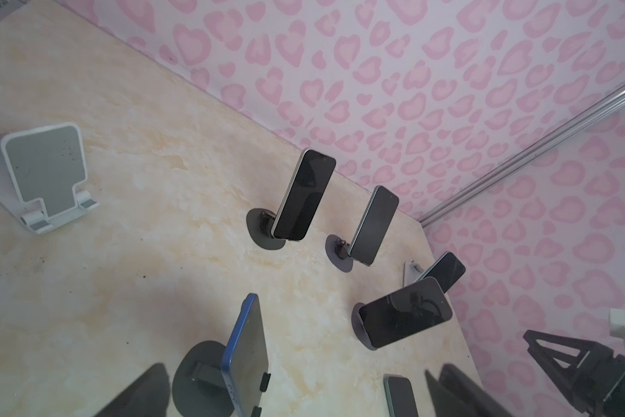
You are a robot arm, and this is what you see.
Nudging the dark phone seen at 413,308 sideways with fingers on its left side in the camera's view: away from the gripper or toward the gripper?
Away from the gripper.
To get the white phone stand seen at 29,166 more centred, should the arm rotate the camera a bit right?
No.
